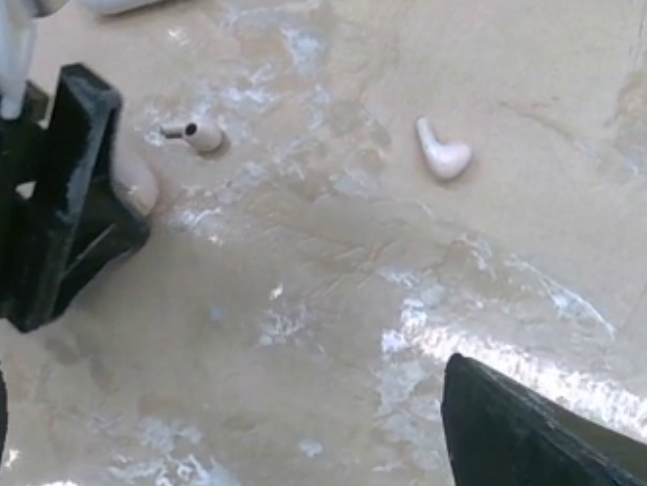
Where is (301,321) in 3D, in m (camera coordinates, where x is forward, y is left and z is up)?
(0.324, 0.010, -0.033)

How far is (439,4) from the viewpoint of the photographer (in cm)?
35.9

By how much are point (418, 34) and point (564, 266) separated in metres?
0.12

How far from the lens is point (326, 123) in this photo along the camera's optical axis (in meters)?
0.35

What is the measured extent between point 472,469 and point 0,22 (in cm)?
15.2

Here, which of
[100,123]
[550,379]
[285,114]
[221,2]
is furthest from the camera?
[221,2]

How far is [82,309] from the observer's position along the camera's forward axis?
0.34 meters

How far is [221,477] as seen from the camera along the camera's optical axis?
30.9 cm

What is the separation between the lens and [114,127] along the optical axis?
235 mm

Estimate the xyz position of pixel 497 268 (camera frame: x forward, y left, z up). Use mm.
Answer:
(320, -69, -11)

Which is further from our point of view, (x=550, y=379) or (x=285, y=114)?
(x=285, y=114)

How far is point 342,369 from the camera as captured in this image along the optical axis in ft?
1.03

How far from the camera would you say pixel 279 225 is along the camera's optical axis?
33.8cm

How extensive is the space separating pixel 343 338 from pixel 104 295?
110 millimetres

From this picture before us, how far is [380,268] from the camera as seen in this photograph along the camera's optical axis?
12.83 inches

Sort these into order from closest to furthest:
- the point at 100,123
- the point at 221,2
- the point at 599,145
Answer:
the point at 100,123 → the point at 599,145 → the point at 221,2

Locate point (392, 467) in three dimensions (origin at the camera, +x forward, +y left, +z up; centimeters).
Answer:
(30.2, -2.7, -8.8)

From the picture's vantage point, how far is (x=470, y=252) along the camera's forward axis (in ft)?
1.06

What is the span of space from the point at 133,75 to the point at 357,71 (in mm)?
109

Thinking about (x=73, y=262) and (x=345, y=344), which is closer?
(x=73, y=262)

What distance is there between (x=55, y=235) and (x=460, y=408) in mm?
160

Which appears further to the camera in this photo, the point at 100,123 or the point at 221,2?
the point at 221,2

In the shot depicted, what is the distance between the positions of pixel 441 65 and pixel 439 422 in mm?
155
